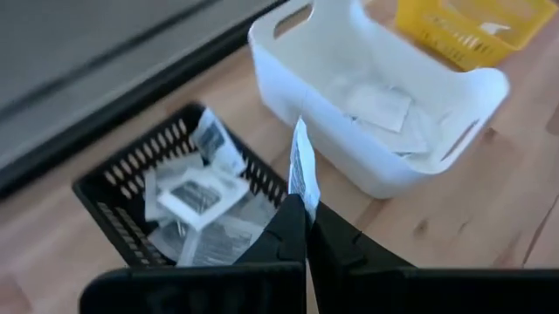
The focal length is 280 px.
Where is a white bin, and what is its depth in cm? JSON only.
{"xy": [338, 44], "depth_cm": 32.4}
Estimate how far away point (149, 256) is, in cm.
20.1
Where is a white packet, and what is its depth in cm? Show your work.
Location: (210, 138)
Endpoints: (199, 119), (235, 175)
Size in the image = √((235 - 199)² + (175 - 119)²) = 67 px
Real size ≈ 5.5 cm
Distance from the camera = focal length × real size / size in the image = 280 × 5.5 / 67 = 23.0 cm
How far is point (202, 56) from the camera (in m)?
0.307
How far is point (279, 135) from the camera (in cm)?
28.8
